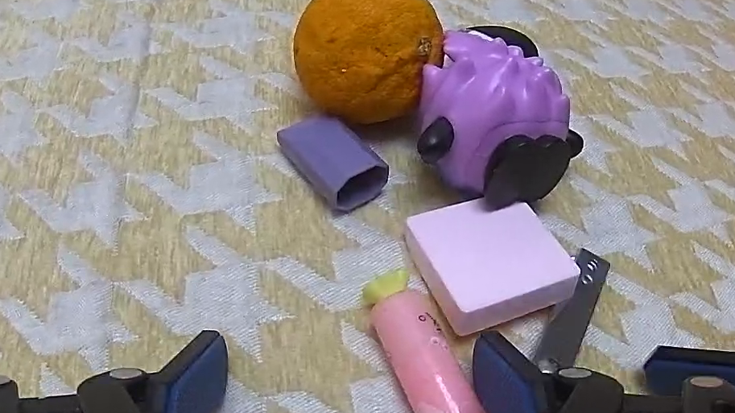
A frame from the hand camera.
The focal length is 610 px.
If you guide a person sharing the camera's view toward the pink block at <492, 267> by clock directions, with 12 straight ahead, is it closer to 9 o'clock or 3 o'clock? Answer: 3 o'clock
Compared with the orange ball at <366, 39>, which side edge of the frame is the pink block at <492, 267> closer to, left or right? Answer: right
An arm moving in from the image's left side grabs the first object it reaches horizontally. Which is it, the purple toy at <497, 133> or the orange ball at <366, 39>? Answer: the orange ball
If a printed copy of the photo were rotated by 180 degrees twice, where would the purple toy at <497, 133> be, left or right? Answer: right
